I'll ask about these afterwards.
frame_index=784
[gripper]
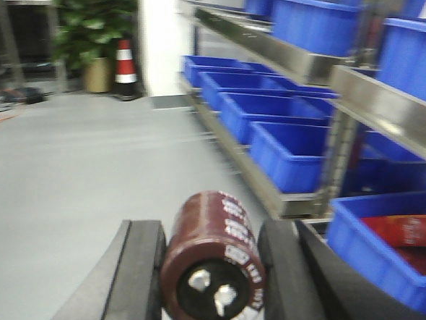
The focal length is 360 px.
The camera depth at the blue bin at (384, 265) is 36.6 inches.
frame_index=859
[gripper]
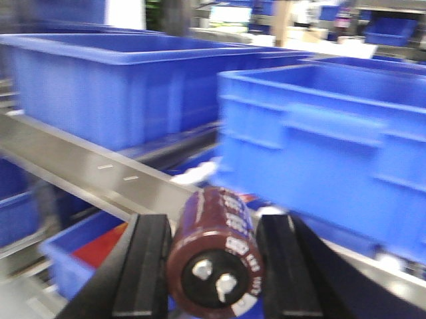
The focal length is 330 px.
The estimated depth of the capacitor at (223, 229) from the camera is 4.1 inches.
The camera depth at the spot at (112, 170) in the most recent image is 20.8 inches.
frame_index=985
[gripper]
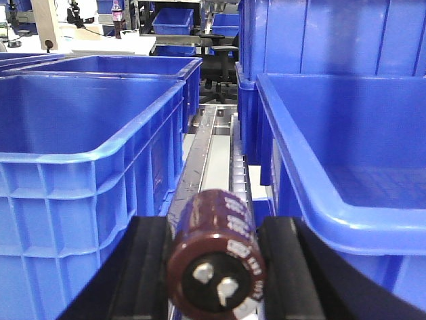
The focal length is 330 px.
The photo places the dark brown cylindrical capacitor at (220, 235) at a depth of 3.7 inches.
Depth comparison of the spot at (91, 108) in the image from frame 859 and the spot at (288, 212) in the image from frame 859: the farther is the spot at (91, 108) in the image from frame 859.
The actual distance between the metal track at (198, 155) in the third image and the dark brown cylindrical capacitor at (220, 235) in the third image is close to 21.6 inches.
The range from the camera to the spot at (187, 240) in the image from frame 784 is 4.3 inches.
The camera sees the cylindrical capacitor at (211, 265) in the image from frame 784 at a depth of 4.2 inches.
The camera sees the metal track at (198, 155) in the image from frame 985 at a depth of 25.3 inches.
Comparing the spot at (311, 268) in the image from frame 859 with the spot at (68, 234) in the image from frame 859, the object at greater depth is the spot at (68, 234) in the image from frame 859.
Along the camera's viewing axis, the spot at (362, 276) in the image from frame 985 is 3.2 inches out.
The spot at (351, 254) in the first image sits 41.6 inches from the camera.
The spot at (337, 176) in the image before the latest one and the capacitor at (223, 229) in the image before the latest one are 12.2 inches apart.
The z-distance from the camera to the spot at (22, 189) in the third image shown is 9.3 inches.
